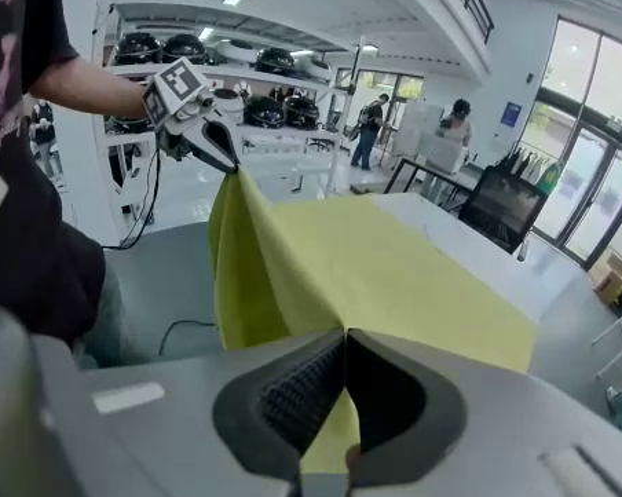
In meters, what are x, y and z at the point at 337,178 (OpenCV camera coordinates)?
(0.477, -1.308, 3.718)

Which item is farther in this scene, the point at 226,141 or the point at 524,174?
the point at 524,174

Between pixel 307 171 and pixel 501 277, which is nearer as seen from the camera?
pixel 501 277

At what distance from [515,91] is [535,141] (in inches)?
39.70

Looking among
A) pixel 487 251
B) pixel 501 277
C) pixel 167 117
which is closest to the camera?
pixel 167 117

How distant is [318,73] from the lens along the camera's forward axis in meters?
1.434

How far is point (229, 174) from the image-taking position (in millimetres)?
319

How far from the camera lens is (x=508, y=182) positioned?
970mm

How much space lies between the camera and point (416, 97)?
147.90 inches

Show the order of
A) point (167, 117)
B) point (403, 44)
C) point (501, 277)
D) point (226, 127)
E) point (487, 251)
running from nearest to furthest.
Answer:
point (167, 117)
point (226, 127)
point (501, 277)
point (487, 251)
point (403, 44)

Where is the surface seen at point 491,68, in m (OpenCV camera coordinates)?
(3.207, -3.327, 2.091)

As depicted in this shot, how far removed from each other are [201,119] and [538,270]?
11.524ft

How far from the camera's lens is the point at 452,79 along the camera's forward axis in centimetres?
279.2

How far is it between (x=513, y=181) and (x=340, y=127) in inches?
62.48

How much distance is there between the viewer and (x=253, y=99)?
4.996 ft

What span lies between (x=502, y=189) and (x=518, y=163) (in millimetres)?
2906

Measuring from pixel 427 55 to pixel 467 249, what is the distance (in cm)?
478.1

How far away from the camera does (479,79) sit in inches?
87.72

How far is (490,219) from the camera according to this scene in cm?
108.8

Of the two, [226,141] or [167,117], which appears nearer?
[167,117]

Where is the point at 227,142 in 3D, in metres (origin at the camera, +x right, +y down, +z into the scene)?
(-0.146, -0.175, 0.324)

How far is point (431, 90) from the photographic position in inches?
126.46

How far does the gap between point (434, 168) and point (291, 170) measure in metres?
1.358
